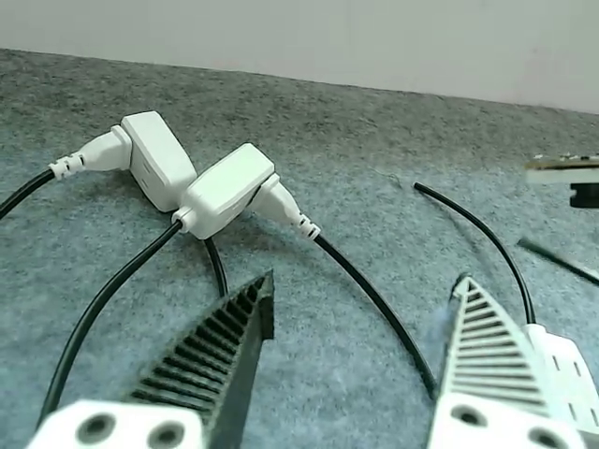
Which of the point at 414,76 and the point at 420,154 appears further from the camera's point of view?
the point at 414,76

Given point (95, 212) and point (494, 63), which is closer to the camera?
point (95, 212)

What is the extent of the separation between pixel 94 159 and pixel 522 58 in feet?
1.326

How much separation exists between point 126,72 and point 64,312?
0.197m

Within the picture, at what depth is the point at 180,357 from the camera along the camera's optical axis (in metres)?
0.094

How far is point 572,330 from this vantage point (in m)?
0.242

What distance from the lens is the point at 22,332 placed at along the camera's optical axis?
0.164m

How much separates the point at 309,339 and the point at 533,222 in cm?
20.9

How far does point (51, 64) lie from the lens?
0.288 metres

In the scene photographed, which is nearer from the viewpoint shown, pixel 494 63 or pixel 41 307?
pixel 41 307

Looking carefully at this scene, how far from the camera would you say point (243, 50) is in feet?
1.108

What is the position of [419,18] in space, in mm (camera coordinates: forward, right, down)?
(358, 101, -175)

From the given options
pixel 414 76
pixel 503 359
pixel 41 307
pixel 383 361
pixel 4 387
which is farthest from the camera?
pixel 414 76

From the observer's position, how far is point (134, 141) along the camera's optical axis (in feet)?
0.699

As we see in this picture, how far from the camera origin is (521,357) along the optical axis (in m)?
0.089

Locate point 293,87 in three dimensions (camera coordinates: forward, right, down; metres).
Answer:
(0.352, -0.005, -0.115)

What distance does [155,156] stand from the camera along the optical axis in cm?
20.9

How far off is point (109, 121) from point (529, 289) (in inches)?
10.90

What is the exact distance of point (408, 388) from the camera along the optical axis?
0.190 metres

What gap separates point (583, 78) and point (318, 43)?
30.8cm

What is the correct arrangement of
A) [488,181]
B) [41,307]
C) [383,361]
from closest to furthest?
[41,307] < [383,361] < [488,181]

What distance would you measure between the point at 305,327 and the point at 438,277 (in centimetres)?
9.1

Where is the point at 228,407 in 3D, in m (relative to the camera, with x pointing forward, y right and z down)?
(0.088, -0.015, 0.038)
